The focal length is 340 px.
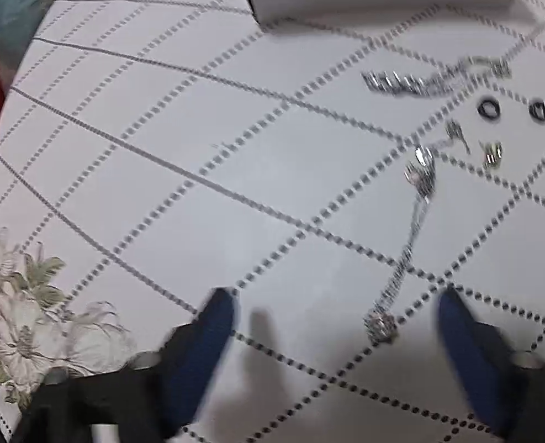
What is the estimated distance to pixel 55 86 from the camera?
225 mm

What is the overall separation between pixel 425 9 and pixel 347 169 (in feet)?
0.426

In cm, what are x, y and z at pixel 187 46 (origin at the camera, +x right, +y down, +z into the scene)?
(-6.1, -11.4, 20.0)

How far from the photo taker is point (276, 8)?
0.588 feet

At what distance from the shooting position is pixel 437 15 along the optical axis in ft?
0.559

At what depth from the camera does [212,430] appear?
0.452 ft

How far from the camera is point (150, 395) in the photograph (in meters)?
0.070

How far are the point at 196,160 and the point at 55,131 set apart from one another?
13.3cm

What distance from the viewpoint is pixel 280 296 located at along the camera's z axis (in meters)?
0.148

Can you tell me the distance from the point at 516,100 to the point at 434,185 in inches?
3.09

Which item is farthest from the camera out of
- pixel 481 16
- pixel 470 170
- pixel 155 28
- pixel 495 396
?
pixel 155 28

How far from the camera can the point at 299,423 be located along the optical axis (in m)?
0.131

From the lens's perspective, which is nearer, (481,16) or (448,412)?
(448,412)

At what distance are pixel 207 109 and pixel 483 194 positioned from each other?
15.3 cm

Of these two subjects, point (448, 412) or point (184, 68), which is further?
point (184, 68)

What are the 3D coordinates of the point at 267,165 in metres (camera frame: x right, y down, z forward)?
(-0.003, -0.027, 0.165)

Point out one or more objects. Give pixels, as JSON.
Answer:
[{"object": "long silver necklace", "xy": [412, 235]}]

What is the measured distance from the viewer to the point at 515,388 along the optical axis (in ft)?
0.188
